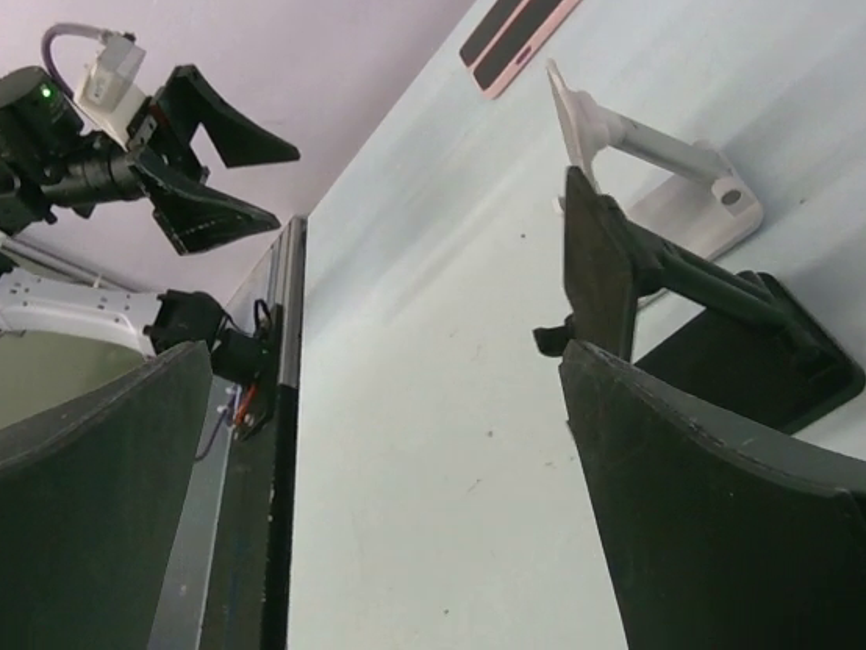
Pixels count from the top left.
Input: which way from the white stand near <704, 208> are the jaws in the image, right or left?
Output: left
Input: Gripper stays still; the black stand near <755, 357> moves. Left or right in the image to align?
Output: left
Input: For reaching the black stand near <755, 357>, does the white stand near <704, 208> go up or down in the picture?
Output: down
